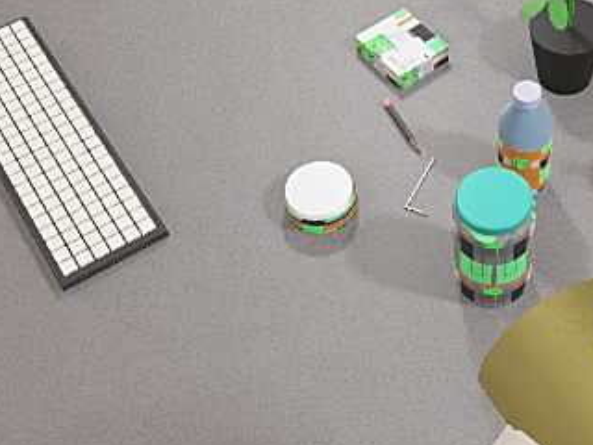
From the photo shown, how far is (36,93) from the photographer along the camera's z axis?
1367mm

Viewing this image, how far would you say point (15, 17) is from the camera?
1.481 meters

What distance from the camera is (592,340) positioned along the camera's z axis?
587mm

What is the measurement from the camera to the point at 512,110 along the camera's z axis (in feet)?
3.560

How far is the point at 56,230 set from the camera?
1234 millimetres

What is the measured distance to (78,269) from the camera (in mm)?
1202

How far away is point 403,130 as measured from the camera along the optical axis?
1.260m
